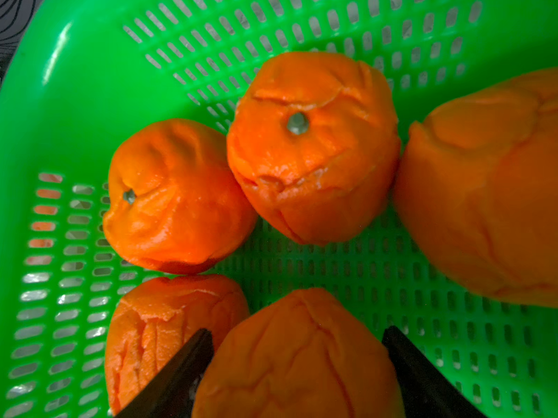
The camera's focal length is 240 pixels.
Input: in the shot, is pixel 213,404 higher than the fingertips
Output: no
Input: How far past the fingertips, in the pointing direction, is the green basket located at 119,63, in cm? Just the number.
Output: 7.0
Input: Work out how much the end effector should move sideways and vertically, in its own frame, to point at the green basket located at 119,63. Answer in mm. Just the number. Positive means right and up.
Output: (-86, 94)
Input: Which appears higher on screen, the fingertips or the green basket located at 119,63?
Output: the green basket located at 119,63
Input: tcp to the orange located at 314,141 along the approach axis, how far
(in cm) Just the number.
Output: 1.3
